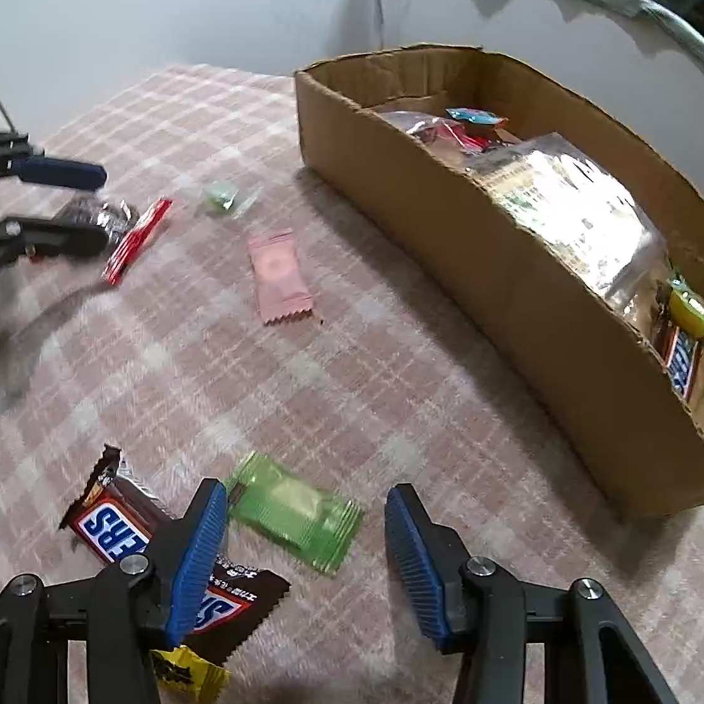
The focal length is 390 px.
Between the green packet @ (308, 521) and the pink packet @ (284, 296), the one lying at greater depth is the pink packet.
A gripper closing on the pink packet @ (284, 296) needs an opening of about 1.9 cm.
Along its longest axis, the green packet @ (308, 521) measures 4.7 cm.
